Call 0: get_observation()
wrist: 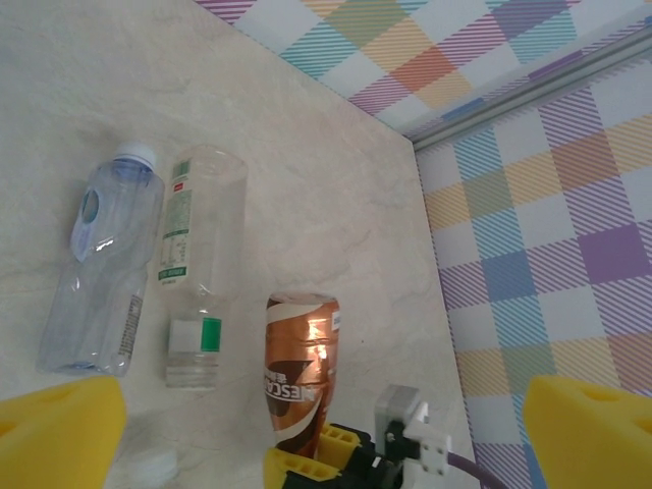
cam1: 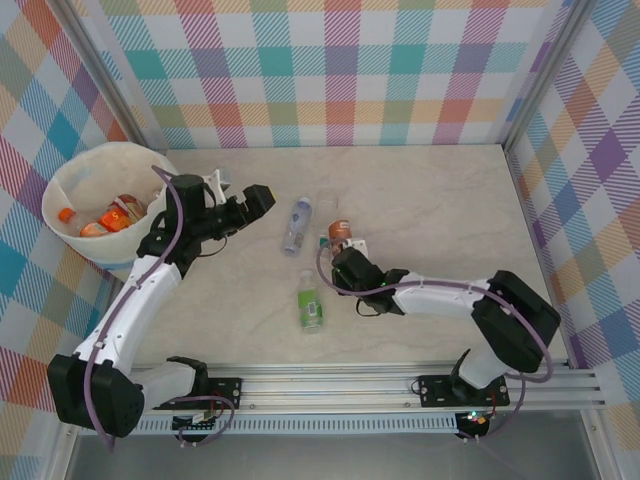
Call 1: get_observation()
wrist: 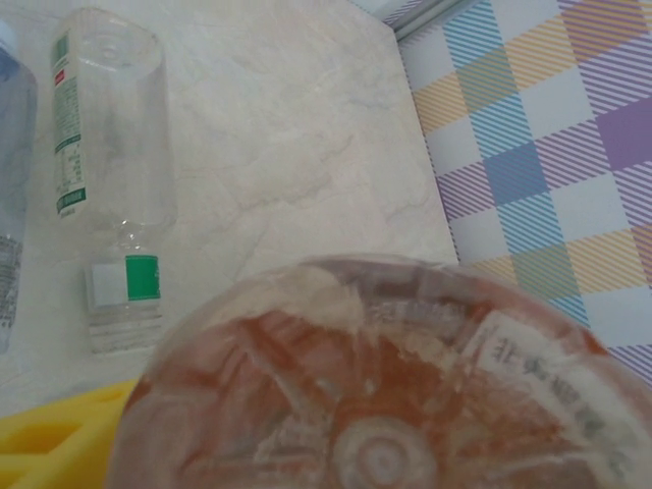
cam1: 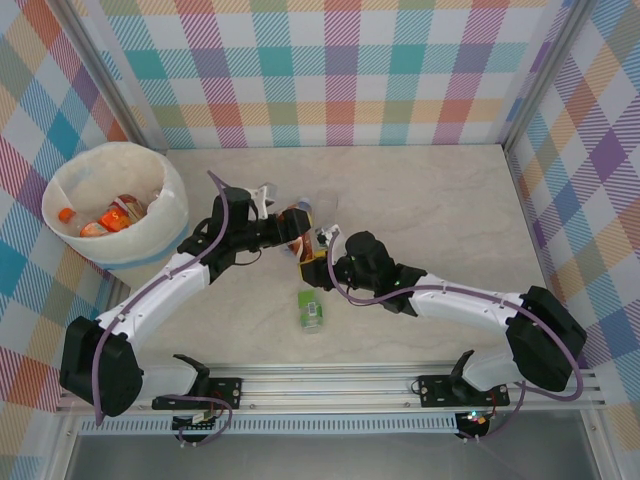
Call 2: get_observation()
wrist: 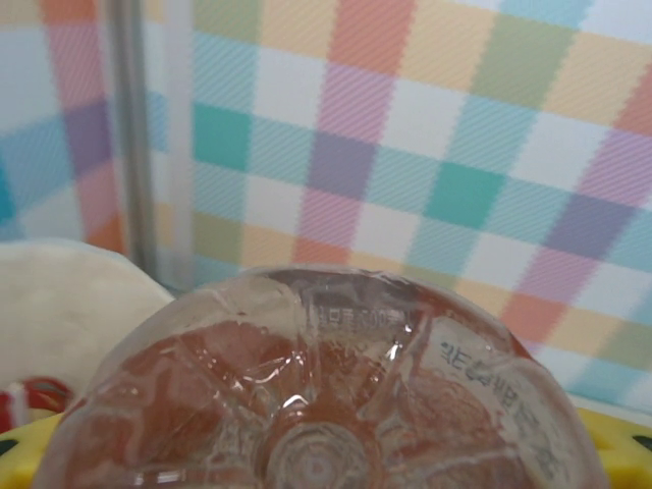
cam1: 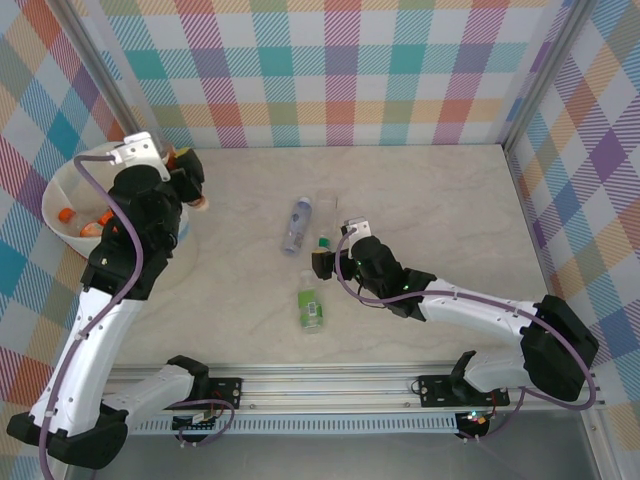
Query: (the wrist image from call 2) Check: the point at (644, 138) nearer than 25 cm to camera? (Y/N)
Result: N
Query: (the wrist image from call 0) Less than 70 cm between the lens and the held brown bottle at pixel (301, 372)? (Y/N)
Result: Y
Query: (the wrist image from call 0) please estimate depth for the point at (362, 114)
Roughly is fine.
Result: about 74 cm
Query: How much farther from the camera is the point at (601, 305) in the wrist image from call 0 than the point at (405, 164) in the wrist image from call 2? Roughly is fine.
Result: 14 cm
